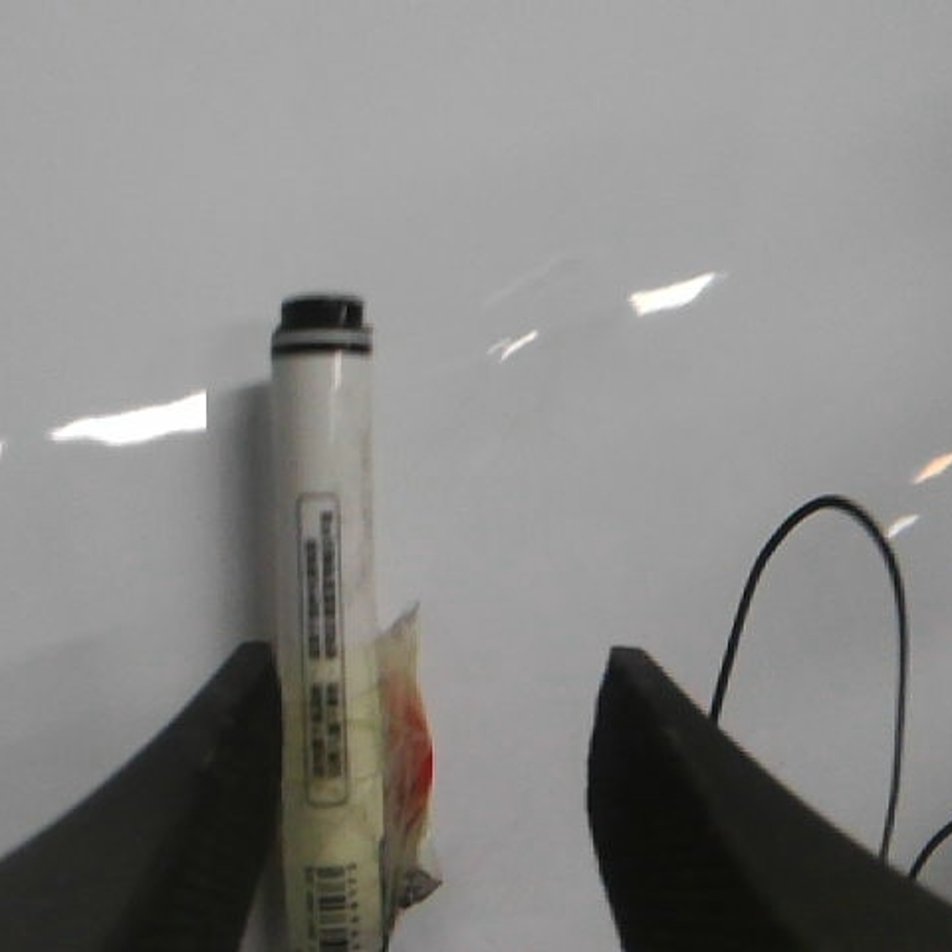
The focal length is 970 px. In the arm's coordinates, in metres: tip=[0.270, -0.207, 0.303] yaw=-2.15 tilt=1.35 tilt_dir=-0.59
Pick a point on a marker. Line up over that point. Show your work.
Marker: pixel (324, 558)
Where the gripper would land: (409, 924)
Gap right in the picture ~ -0.016 m
Gap up in the picture ~ 0.024 m
Picture right, in the arm's axes = (cos(yaw), sin(yaw)) = (cos(-2.15), sin(-2.15)) = (-0.547, -0.837)
Picture up, in the arm's axes = (-sin(yaw), cos(yaw)) = (0.837, -0.547)
Move = gap right * picture right + gap up * picture up = -0.016 * (-0.547, -0.837) + 0.024 * (0.837, -0.547) = (0.029, 0.000) m
New position = tip + move = (0.270, -0.207) + (0.029, 0.000) = (0.299, -0.207) m
Length of the move = sqrt(0.029**2 + 0.000**2) = 0.029 m
Lined up before the move (within 0.02 m)? 0.029 >= 0.02, so no
